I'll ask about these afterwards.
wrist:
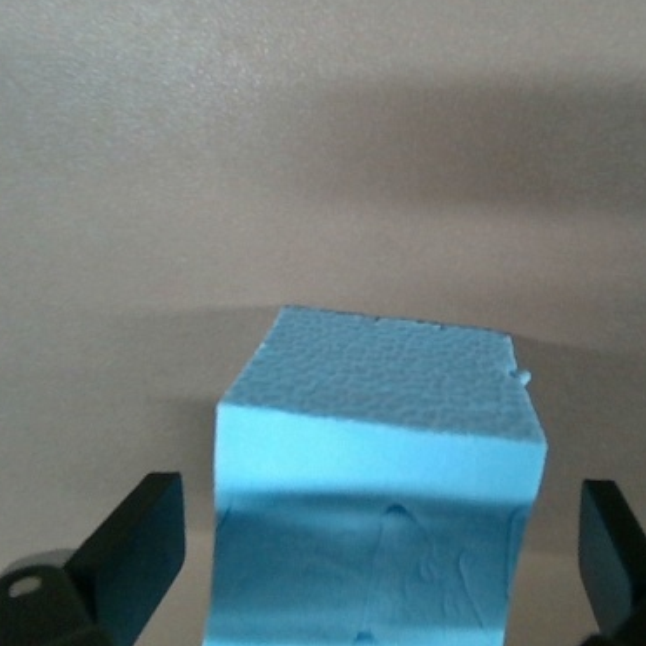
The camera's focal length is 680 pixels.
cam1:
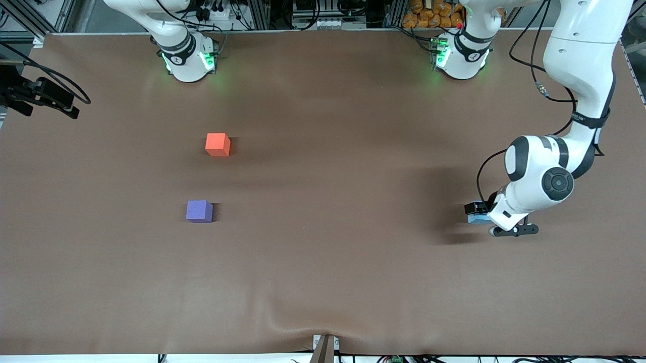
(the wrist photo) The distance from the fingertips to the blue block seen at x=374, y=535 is 40 millimeters.
